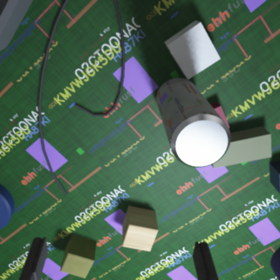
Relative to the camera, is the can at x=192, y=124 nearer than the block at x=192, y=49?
yep

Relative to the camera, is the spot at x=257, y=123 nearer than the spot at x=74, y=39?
nope

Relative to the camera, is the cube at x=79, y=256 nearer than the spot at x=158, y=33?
nope

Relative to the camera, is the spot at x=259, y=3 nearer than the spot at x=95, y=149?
yep

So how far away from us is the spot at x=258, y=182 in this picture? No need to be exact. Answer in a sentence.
From where the picture was taken, the spot at x=258, y=182 is about 44 cm away.

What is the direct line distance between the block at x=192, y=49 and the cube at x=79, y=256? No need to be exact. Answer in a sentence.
The cube at x=79, y=256 lies at a distance from the block at x=192, y=49 of about 34 cm.

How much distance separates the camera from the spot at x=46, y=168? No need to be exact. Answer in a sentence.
The spot at x=46, y=168 sits 42 cm from the camera.

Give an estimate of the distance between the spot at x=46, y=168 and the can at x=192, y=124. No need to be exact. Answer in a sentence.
The straight-line distance between the spot at x=46, y=168 and the can at x=192, y=124 is 25 cm.

